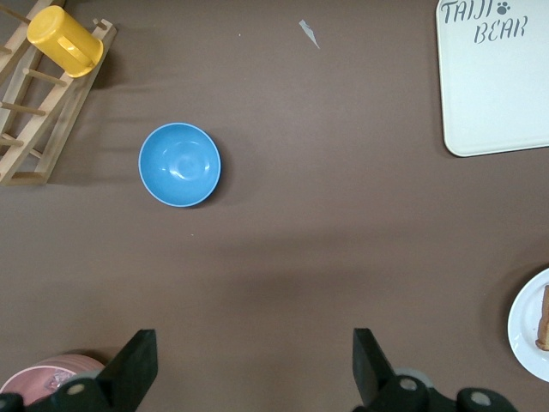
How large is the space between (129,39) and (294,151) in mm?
341

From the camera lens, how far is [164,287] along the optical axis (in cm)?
61.1

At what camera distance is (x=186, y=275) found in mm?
606

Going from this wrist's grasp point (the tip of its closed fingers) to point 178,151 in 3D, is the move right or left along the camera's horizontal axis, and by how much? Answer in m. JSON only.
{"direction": "left", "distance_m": 0.157}

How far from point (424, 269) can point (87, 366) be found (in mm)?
615

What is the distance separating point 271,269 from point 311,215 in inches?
4.75

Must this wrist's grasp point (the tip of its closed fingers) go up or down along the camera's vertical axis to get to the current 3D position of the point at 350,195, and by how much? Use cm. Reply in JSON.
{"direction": "up", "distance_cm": 8.8}

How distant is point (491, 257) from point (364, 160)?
0.28 metres

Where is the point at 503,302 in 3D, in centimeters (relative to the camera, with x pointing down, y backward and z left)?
(16.3, -57.9, -39.8)

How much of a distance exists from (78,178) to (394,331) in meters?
0.63

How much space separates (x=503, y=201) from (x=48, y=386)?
889 millimetres

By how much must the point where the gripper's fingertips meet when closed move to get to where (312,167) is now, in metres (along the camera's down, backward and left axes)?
(-0.134, -0.406, -0.071)

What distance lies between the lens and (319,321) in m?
0.60

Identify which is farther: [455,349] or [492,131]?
[455,349]

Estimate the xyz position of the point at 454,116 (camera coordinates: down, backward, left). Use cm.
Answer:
(-15.5, -54.6, -29.2)

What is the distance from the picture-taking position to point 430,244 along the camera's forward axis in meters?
0.57

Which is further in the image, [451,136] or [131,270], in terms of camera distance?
[131,270]

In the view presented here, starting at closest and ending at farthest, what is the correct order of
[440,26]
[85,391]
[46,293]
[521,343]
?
[85,391]
[440,26]
[521,343]
[46,293]

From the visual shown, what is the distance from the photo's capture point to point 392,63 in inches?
21.37

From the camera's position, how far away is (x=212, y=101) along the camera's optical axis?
566 mm

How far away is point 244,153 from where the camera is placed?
0.57m

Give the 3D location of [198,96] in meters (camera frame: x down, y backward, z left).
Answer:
(-0.194, -0.566, 0.135)

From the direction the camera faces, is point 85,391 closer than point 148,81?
Yes

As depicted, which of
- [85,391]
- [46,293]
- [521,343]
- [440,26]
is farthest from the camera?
[46,293]

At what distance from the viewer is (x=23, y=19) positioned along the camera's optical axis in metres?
0.51

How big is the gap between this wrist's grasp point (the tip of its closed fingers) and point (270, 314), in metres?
0.46

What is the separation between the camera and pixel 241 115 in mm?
566
